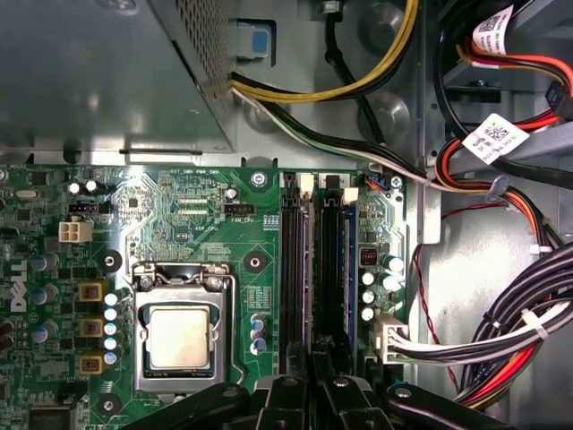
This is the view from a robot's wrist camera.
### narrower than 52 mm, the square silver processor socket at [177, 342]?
Yep

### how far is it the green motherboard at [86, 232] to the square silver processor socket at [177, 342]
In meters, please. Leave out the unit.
0.071

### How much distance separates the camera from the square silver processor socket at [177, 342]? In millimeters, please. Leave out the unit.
178

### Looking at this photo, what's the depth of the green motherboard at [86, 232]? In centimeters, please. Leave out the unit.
17.5

